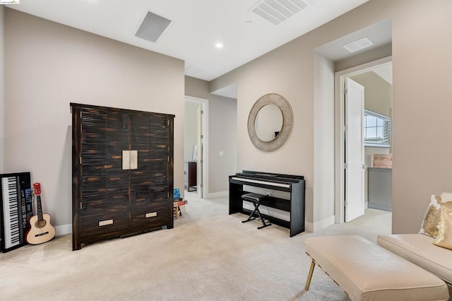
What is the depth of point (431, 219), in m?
1.881
